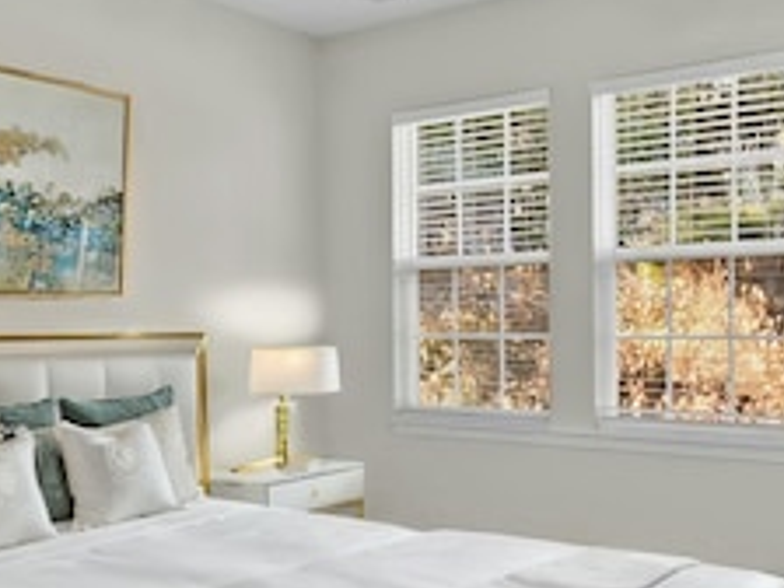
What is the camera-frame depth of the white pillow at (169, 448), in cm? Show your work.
Opposite edges: (159, 409), (198, 499)
Actual span across the line of sight ≈ 39.1 cm
Span in the image = sqrt((198 - 159)^2 + (499 - 409)^2) = 98 px
Focal length ≈ 1050 px
Distance = focal length * actual span / span in the image = 1050 * 39.1 / 98 = 418.9 cm
